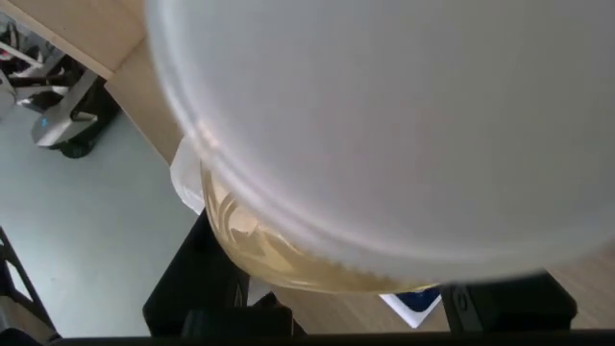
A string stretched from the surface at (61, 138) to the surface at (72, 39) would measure 1.27 m.
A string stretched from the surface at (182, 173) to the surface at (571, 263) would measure 0.43 m.
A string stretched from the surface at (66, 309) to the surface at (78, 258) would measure 0.23 m.
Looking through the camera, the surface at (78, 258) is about 1.49 m away.
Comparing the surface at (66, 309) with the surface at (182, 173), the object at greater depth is the surface at (66, 309).
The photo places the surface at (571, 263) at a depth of 0.29 m.
